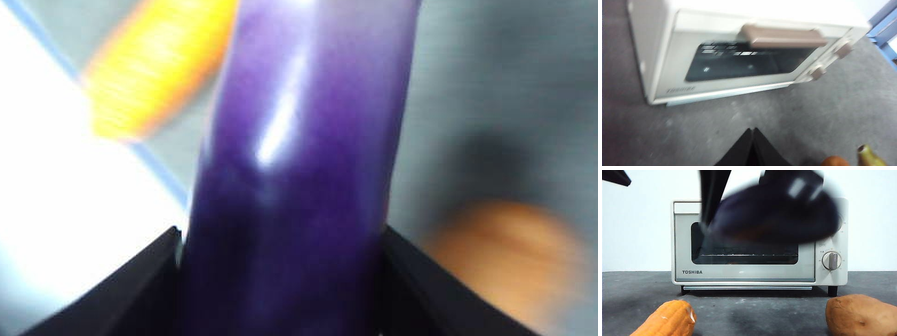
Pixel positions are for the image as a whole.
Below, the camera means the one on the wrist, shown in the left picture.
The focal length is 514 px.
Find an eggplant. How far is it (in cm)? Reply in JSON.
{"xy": [303, 187], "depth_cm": 8.0}
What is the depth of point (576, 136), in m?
0.265
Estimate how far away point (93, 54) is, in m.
0.293
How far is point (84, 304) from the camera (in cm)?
8.5
